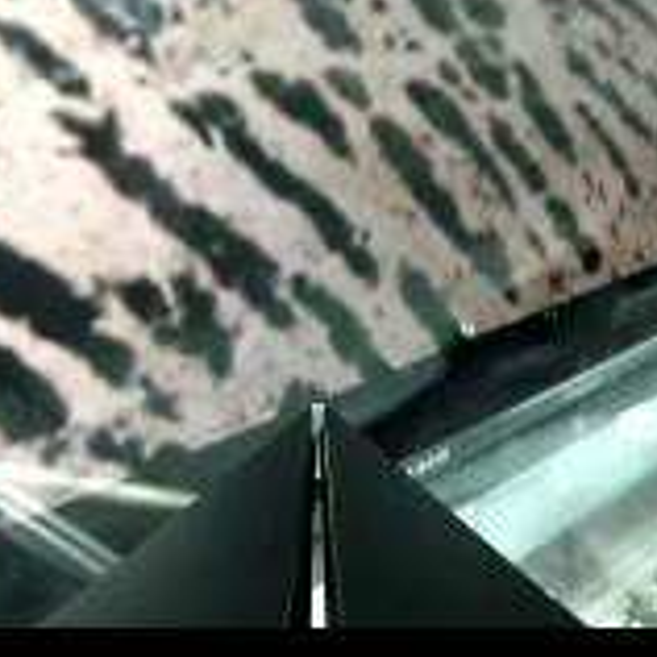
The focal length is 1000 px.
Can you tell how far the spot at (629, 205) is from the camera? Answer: Around 51.1 centimeters
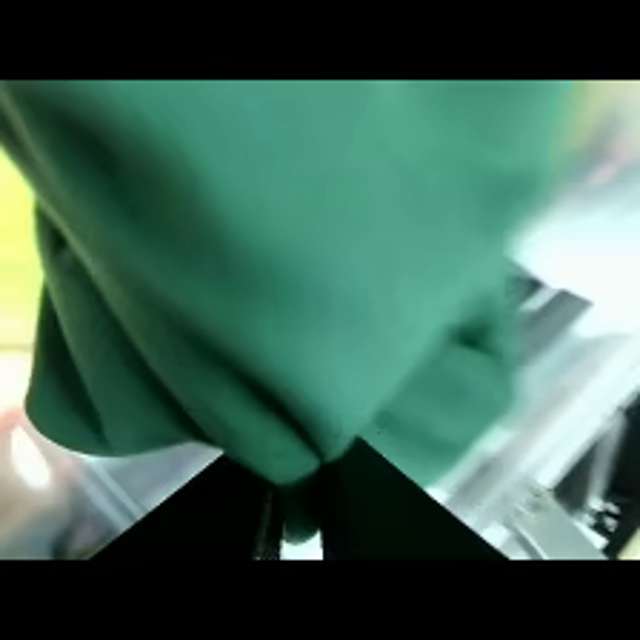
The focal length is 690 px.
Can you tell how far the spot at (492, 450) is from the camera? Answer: Around 41.1 centimeters
